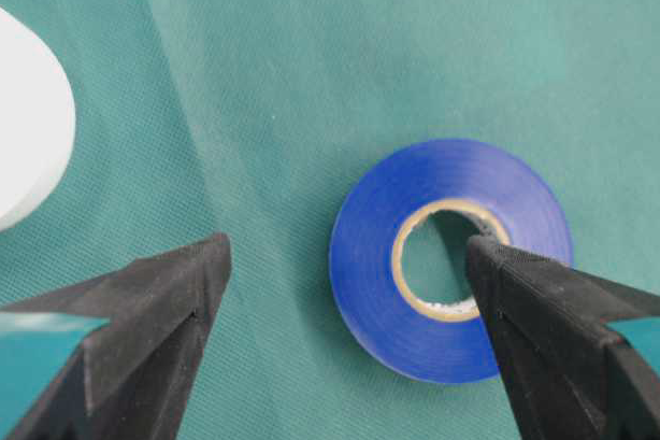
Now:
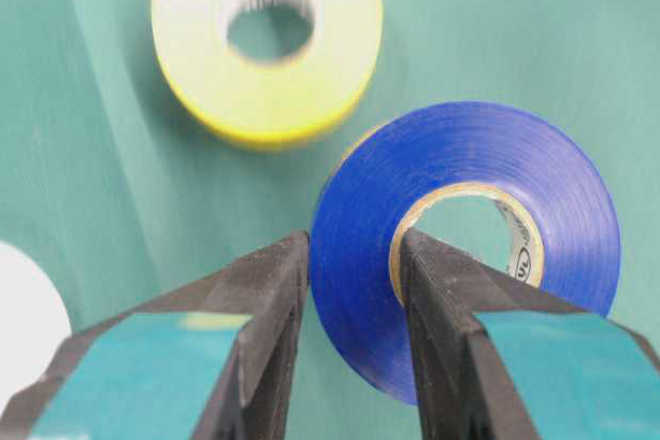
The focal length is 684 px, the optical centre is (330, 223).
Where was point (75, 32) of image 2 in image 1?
out of view
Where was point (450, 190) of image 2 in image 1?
moved
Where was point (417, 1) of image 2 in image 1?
out of view
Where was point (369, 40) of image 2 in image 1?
out of view
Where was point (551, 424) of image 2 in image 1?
on the gripper
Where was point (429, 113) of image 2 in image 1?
moved
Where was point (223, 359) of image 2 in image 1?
on the gripper
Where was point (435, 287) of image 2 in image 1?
on the gripper
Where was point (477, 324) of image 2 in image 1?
on the gripper
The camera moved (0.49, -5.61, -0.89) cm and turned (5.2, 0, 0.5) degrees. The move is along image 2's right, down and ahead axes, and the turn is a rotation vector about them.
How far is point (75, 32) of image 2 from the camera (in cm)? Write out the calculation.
Match in image 1: out of view, so can't triangulate
Estimated depth ~ 24.3 cm
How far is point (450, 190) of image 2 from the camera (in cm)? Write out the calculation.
Match in image 1: it moved, so can't triangulate
Estimated depth ~ 13.9 cm
